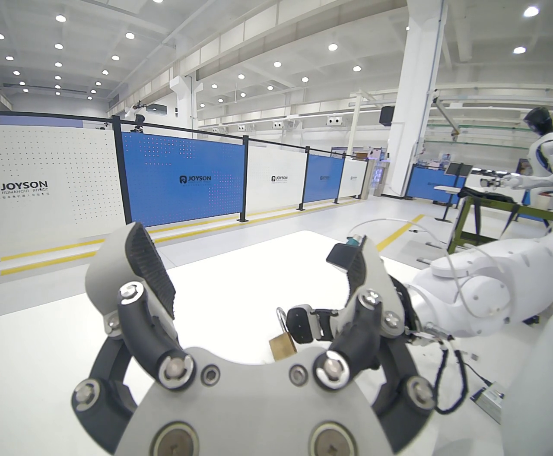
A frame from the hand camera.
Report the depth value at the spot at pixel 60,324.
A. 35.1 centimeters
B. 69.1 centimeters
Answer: A
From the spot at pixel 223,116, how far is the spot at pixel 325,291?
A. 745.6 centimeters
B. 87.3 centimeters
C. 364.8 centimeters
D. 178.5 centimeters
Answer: A
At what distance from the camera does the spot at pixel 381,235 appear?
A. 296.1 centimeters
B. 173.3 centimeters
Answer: A
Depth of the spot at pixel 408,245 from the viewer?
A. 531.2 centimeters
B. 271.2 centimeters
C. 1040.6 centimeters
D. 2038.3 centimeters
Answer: B
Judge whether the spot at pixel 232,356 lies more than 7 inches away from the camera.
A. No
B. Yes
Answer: B
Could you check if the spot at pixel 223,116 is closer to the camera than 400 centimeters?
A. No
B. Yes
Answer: A
